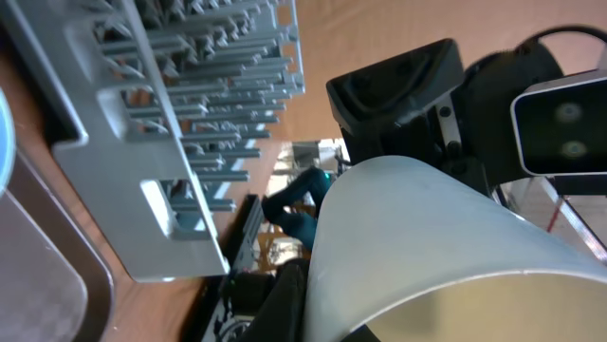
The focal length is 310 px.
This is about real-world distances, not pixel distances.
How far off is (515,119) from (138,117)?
0.754 feet

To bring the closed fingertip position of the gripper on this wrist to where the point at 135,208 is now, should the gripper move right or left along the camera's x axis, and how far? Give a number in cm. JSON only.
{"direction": "left", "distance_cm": 13.8}

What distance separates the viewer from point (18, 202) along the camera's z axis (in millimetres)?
200

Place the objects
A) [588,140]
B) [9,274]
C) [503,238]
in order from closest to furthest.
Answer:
[503,238] < [588,140] < [9,274]

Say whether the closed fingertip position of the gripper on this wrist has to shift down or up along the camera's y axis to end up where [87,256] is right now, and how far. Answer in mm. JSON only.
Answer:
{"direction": "down", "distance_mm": 33}

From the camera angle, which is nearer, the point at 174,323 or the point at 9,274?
the point at 9,274

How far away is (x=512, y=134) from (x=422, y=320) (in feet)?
0.38

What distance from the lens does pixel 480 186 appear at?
15.7 centimetres

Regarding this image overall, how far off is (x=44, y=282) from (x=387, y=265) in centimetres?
26.1

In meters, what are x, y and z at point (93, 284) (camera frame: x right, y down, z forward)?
(-0.176, 0.093, 0.252)

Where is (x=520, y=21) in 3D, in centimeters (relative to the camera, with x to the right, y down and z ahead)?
(48.7, -34.2, 69.3)

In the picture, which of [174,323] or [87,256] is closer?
[87,256]

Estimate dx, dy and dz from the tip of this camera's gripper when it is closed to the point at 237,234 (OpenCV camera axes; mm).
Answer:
(-121, 78, 454)

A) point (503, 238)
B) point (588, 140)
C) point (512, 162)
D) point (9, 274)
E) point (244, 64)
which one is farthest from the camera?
point (244, 64)

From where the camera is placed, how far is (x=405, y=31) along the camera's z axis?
28.80 inches

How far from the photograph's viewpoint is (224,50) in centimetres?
45.7

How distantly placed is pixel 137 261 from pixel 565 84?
1.101 feet

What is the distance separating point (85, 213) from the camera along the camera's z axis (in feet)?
0.83

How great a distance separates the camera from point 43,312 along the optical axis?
0.707 ft

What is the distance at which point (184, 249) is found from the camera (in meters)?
0.27

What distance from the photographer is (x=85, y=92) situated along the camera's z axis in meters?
0.20

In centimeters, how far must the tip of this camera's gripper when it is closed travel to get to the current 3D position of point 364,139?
9.4

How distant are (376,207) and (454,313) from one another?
0.05 metres

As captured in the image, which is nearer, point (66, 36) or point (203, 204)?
point (66, 36)

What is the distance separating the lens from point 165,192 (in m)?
0.26

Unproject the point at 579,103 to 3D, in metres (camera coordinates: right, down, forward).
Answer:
(0.123, -0.031, 0.137)

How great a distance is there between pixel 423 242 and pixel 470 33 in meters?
0.82
